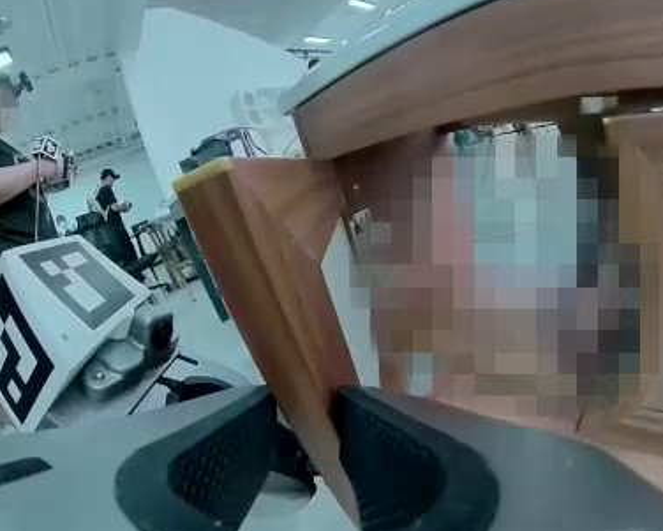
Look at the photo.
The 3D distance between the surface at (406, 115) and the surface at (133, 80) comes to 3.29 m.
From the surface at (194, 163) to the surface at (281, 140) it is 1.55 m.
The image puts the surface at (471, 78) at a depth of 0.15 m.
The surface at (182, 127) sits 2.64 m from the camera.
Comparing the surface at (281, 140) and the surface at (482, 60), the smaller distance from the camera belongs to the surface at (482, 60).
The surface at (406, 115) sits 0.20 m from the camera.
